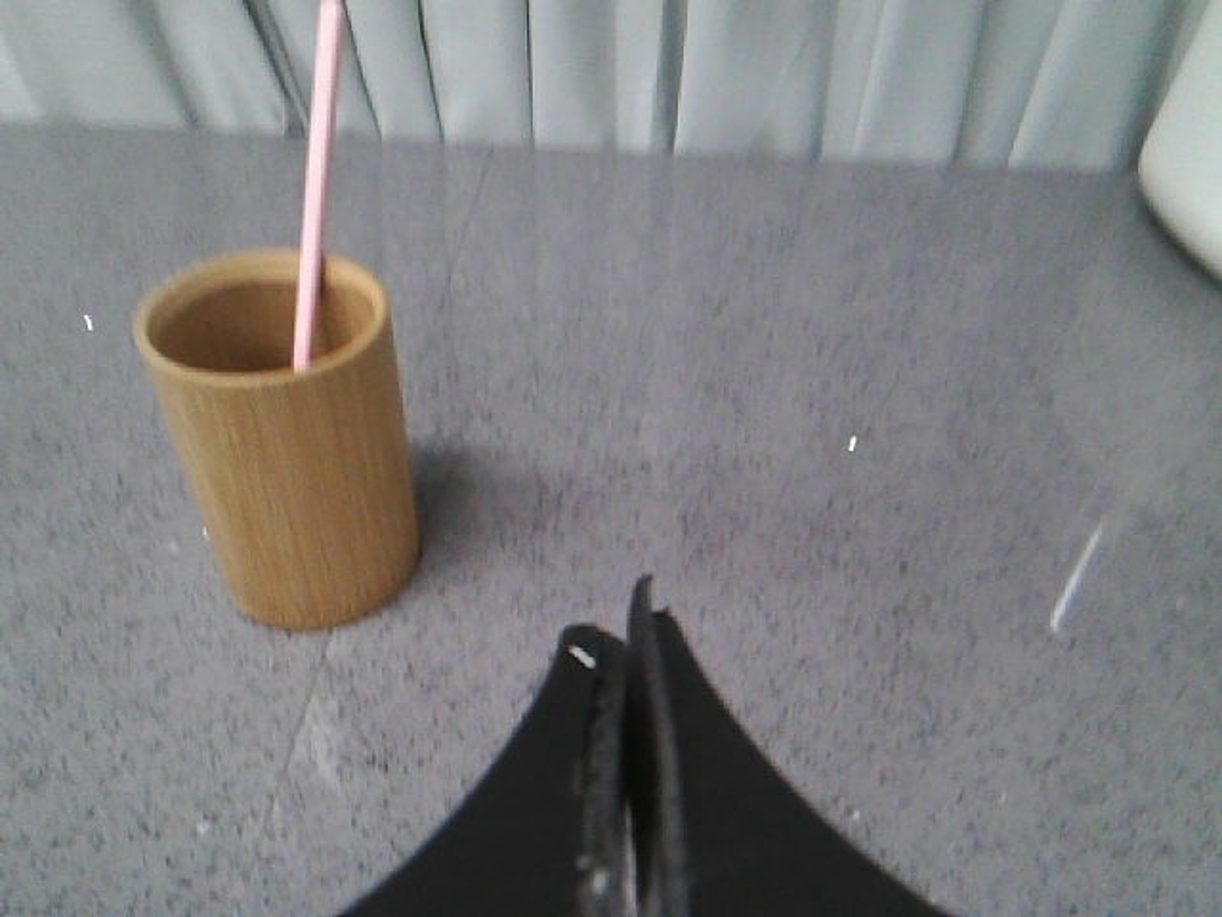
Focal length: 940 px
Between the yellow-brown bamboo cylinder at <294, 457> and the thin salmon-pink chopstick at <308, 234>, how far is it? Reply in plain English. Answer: Straight-line distance, the thin salmon-pink chopstick at <308, 234> to the yellow-brown bamboo cylinder at <294, 457>: 8.4 cm.
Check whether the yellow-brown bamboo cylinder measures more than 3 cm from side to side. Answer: yep
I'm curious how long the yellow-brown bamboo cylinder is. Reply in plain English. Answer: Measured along its longest side, the yellow-brown bamboo cylinder is about 14.7 cm.
